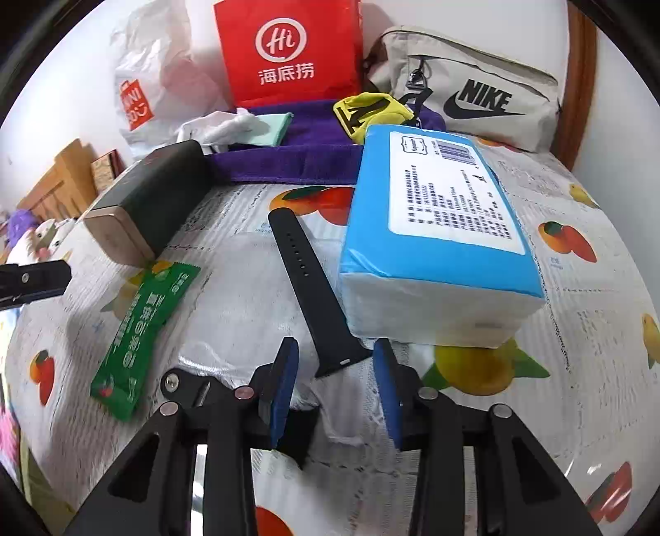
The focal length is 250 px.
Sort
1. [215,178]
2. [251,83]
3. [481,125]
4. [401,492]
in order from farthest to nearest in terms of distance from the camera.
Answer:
1. [251,83]
2. [481,125]
3. [215,178]
4. [401,492]

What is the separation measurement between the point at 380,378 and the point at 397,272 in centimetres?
4.4

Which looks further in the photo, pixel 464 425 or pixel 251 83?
pixel 251 83

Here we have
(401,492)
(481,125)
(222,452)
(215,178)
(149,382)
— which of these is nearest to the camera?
(222,452)

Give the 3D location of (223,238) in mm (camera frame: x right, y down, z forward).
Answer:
(-91, -34, 189)

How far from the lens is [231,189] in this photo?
235 millimetres

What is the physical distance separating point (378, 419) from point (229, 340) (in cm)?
9.1

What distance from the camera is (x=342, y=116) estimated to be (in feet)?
0.802

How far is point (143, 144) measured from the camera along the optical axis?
0.347 meters

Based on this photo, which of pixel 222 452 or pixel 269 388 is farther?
pixel 269 388

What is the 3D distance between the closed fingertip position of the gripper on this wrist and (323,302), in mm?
29

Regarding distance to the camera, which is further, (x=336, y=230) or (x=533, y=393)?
(x=336, y=230)

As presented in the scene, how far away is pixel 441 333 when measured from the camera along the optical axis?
0.366 feet

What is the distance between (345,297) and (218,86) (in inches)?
19.51

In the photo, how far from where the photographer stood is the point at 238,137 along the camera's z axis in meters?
0.265

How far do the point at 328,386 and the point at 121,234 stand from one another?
0.191 meters

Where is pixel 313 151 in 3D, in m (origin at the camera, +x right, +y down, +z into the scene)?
(-0.019, -0.113, 0.203)

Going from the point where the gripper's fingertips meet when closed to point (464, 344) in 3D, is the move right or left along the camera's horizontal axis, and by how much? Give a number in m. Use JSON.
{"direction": "right", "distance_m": 0.067}

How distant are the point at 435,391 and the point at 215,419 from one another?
0.071m

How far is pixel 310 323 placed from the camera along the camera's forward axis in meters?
0.134

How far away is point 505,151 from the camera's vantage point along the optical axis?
293 millimetres

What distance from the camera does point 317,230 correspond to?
0.186 meters

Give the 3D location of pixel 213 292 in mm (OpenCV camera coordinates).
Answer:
(-82, 8, 155)

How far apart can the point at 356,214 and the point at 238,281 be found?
0.312ft

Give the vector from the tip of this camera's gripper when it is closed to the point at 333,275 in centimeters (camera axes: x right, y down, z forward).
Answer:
(-0.3, -4.0, 2.9)

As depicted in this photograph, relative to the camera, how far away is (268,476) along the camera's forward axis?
0.088m

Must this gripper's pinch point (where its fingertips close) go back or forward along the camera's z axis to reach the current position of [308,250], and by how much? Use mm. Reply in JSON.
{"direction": "forward", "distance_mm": 36}
